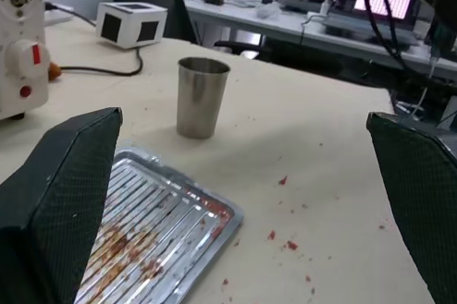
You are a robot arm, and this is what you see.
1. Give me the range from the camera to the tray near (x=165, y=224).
28.8 cm.
